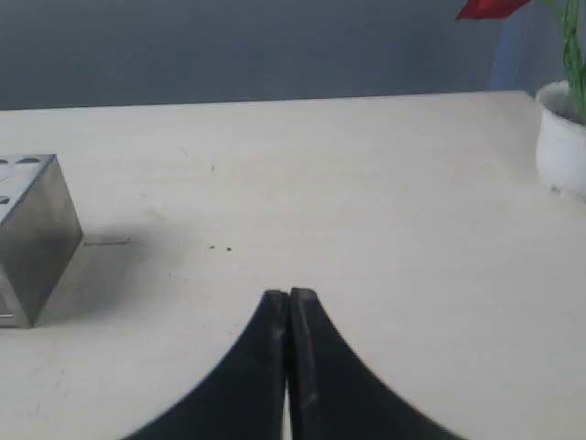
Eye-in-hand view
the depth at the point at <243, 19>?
About 85.0cm from the camera.
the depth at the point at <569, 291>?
36.3cm from the camera.
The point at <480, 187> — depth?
48.3cm.
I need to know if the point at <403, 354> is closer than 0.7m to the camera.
Yes
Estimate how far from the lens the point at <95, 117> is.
Around 63.2cm.
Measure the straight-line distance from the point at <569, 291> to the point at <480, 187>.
Estimated: 14.9cm.
